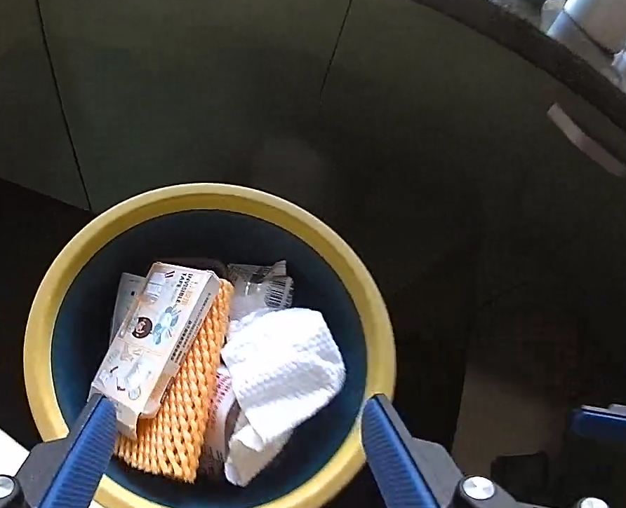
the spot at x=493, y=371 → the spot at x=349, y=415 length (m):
0.92
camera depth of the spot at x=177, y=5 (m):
0.42
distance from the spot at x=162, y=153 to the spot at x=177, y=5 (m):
0.28
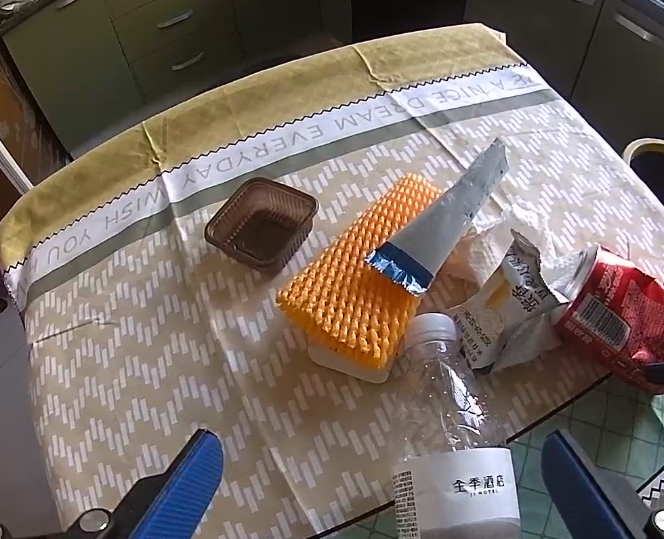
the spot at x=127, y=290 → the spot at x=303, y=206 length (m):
0.16
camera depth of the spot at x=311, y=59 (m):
0.43
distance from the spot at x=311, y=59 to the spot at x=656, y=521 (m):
0.48
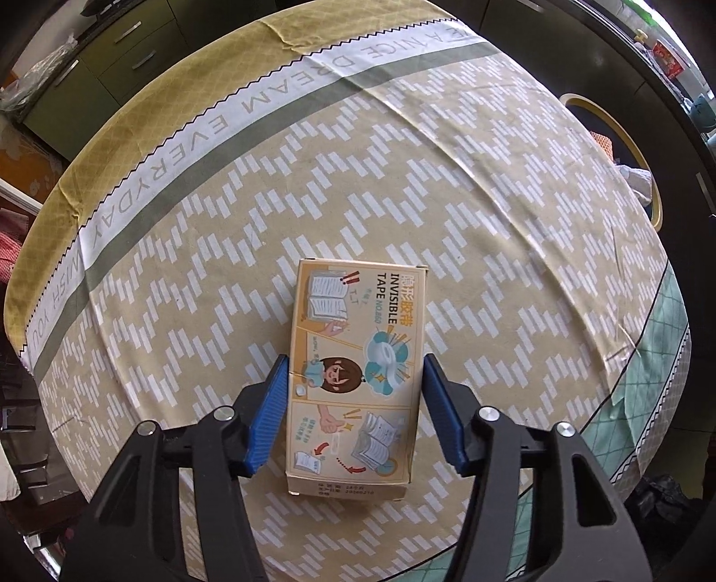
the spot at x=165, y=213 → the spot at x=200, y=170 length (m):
0.04
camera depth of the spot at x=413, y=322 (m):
0.11
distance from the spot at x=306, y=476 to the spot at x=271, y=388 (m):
0.05
